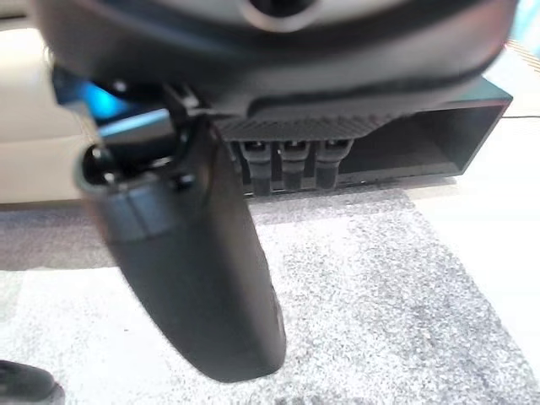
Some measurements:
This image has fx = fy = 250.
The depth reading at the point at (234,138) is 8.3 cm.
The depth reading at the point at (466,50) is 4.6 cm.
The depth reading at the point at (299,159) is 14.1 cm.
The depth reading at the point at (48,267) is 50.3 cm.
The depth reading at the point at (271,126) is 7.4 cm.
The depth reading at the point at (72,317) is 43.5 cm.
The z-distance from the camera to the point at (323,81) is 4.8 cm.
